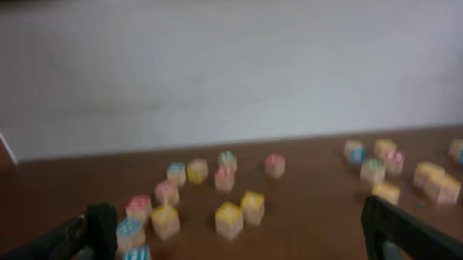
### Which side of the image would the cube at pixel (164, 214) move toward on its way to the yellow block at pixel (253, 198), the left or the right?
Right

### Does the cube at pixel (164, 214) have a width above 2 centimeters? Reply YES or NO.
YES

